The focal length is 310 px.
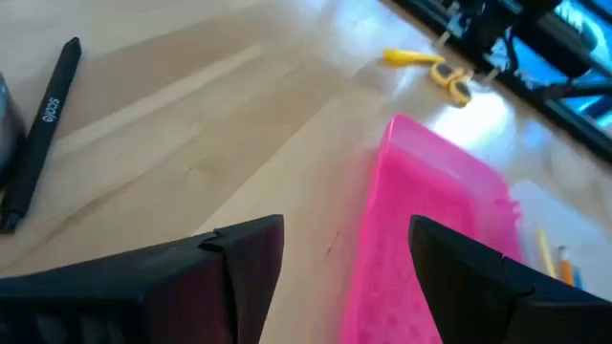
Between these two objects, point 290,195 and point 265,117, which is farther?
point 265,117

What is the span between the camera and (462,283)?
0.07 m

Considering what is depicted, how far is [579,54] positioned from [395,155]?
758 millimetres

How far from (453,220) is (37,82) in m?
0.32

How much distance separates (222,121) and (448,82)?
350 millimetres

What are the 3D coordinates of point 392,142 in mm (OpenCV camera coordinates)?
(80, -31, 294)

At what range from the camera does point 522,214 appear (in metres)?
0.32

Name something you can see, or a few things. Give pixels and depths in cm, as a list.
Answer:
- pink lid [426, 186]: 28.5 cm
- black pen [38, 133]: 16.7 cm

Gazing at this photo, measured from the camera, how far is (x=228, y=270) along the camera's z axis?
65 millimetres

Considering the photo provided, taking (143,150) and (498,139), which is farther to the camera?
(498,139)

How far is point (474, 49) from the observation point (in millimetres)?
539

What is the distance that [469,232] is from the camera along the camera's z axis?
276mm

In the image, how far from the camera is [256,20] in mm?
336

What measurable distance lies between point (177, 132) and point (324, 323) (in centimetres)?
15.6

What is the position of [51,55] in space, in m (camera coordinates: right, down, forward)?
(-0.171, -0.080, 0.204)

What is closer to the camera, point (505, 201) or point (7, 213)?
point (7, 213)

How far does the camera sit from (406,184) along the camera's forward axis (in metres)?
0.28

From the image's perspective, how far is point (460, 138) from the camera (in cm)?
37.8
